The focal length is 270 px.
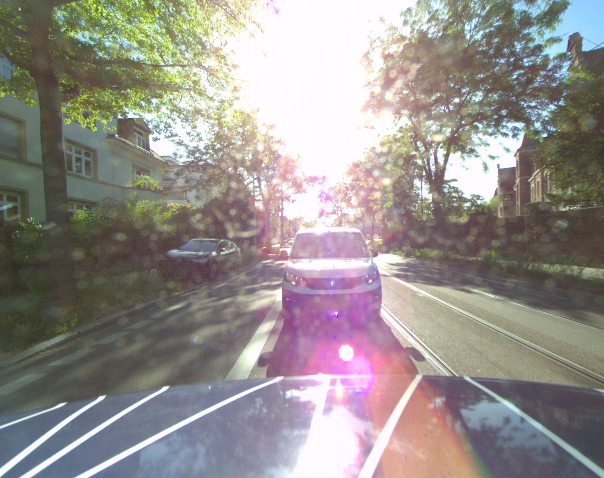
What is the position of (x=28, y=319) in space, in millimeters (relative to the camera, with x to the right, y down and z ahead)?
(-4533, 1346, 5025)

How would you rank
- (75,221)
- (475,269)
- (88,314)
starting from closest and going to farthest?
(88,314)
(475,269)
(75,221)

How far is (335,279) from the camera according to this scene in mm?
4392

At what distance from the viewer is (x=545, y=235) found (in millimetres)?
11131

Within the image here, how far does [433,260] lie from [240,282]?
1071 centimetres

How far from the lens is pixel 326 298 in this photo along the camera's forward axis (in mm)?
4186

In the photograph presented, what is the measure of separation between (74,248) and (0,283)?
18.9 ft

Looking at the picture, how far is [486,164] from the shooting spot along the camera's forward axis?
1619 cm

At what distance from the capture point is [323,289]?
168 inches

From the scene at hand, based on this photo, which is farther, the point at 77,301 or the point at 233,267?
the point at 233,267

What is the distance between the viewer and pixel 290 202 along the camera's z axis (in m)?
42.7

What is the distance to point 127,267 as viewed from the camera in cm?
1254

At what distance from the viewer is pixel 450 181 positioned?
41.2 metres

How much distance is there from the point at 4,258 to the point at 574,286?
50.7 feet

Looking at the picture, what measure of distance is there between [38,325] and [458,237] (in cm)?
2101

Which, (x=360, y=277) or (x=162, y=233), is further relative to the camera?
(x=162, y=233)

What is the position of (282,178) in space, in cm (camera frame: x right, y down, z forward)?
(-245, -819, 3725)

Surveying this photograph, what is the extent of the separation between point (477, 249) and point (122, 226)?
1909 centimetres

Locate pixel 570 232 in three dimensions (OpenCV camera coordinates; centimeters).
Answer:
(1095, -28, 990)

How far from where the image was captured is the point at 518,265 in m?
8.65

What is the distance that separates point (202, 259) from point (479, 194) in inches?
3188

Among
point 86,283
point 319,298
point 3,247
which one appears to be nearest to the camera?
point 319,298

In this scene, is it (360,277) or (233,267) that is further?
(233,267)
